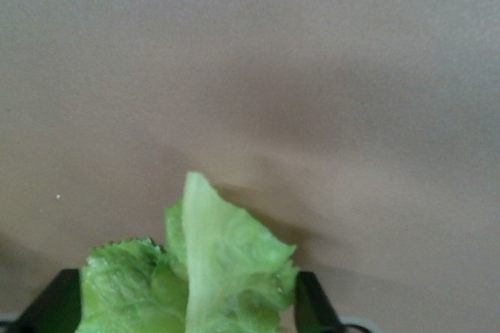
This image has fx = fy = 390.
How far is the lettuce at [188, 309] from my fingertips? Tell me briefly. -> About 3.6 centimeters straight-line.
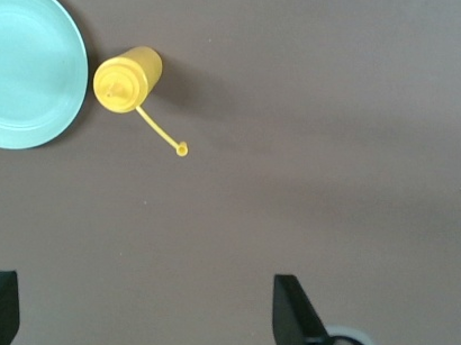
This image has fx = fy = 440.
How far is the yellow squeeze bottle from my fingertips? Tell me briefly. -> About 22.5 centimeters straight-line.
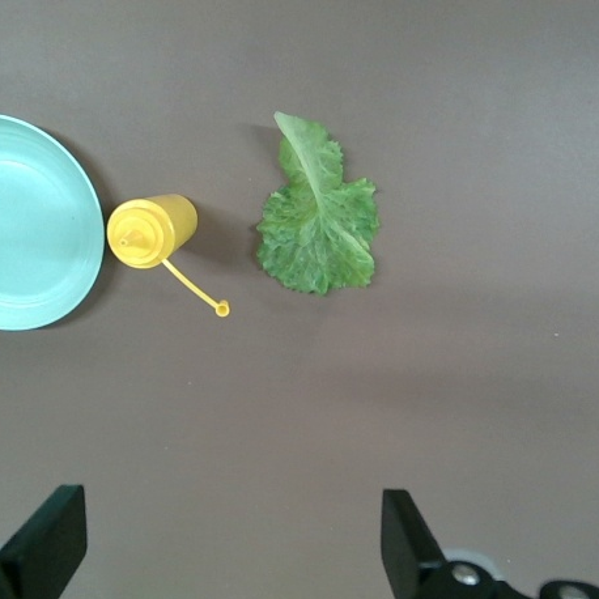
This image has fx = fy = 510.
How far is the leaf from my fingertips? Tell me briefly. -> About 34.0 centimeters straight-line.
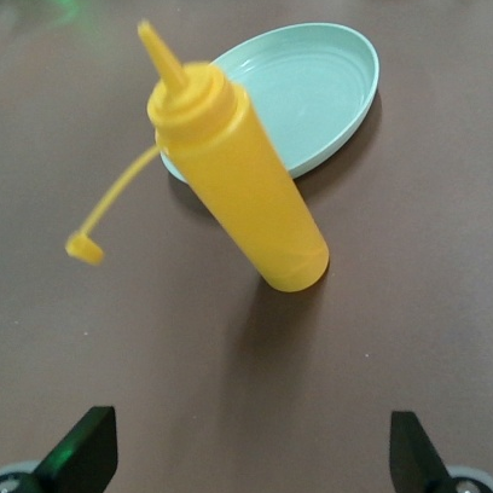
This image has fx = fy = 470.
How far is the yellow bottle from my fingertips? Tell me briefly. -> About 11.6 centimeters straight-line.
